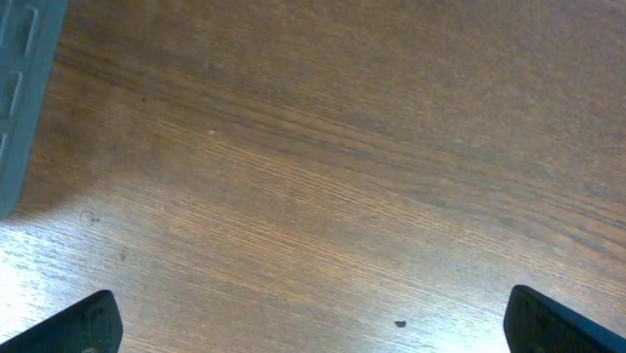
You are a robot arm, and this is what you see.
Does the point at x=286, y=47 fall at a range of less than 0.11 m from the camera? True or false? False
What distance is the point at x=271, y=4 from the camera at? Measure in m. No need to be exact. Maybe 0.27 m.
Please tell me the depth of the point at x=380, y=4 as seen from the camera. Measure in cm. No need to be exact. That's 27 cm.
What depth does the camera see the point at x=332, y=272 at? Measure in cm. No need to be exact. It's roughly 29 cm from the lens.
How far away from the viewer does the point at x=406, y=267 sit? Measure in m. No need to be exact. 0.29 m or so.
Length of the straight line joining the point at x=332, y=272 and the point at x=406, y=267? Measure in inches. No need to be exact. Roughly 2 in.
